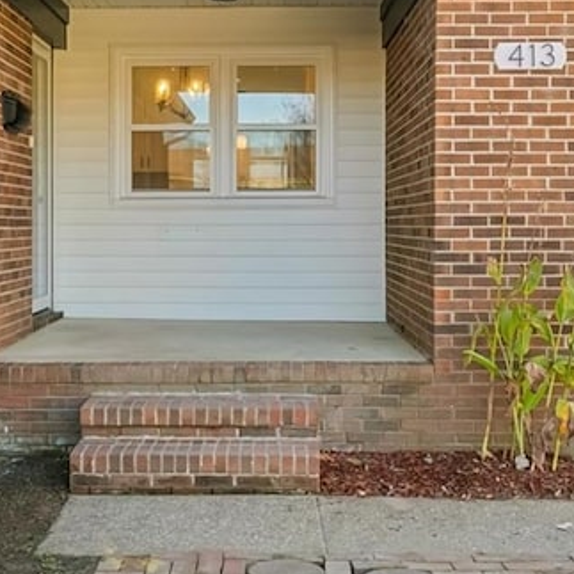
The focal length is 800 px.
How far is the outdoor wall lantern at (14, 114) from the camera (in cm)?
555.1
